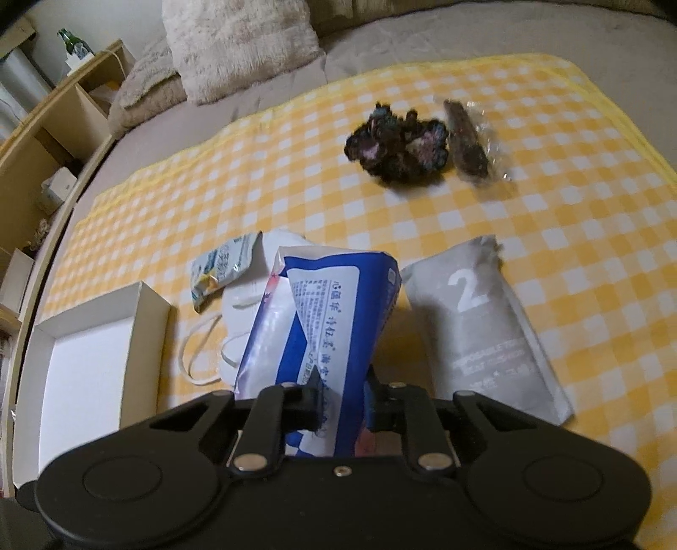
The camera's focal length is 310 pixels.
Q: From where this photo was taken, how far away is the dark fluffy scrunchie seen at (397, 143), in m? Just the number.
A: 0.240
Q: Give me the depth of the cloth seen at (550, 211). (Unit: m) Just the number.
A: 0.213
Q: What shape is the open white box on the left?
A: The open white box is rectangular.
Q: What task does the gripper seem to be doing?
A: The gripper seems to be picking up or placing a blue-and-white packet on the checked cloth.
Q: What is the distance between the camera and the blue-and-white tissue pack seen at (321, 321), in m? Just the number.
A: 0.133
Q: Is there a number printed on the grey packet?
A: Yes, the grey packet has a number printed on it.
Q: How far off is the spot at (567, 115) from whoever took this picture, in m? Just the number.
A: 0.250
